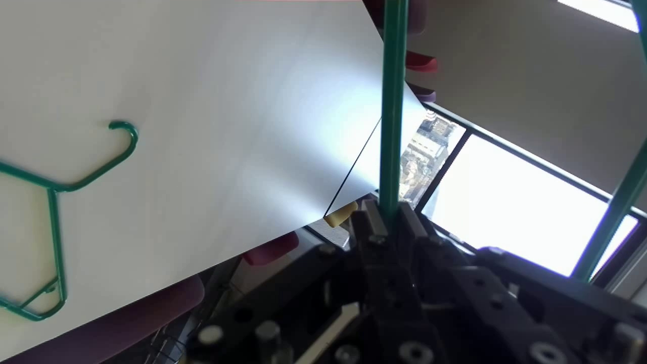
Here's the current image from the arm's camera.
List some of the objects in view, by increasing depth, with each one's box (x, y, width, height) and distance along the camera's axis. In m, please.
1. purple chair: [3, 276, 201, 88], 0.644 m
2. red chair: [243, 232, 56, 33], 1.192 m
3. red chair: [406, 51, 32, 22], 1.786 m
4. purple chair: [407, 82, 29, 21], 2.412 m

